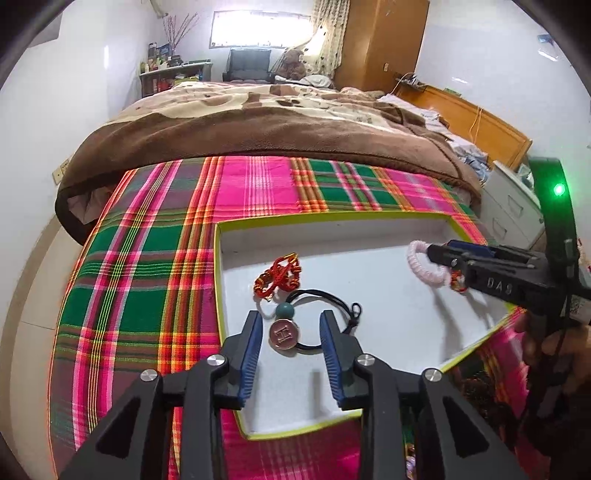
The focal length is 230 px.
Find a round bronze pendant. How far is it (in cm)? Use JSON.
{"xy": [284, 332], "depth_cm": 14.2}
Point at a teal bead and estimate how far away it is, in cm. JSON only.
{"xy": [284, 310], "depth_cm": 15.0}
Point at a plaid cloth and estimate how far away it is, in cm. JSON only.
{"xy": [138, 307], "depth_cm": 14.5}
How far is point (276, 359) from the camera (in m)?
0.139
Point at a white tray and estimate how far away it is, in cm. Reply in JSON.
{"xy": [413, 325], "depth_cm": 16.6}
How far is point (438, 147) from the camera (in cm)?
81.9
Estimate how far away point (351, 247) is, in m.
0.215
